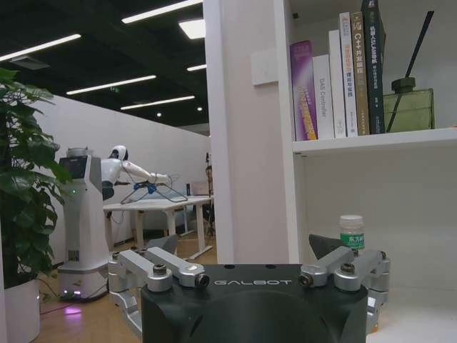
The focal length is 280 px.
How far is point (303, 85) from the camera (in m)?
0.55
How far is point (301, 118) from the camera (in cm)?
55.7
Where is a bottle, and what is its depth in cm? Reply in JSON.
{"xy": [351, 235], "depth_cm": 49.4}
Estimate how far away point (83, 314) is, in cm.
216.8
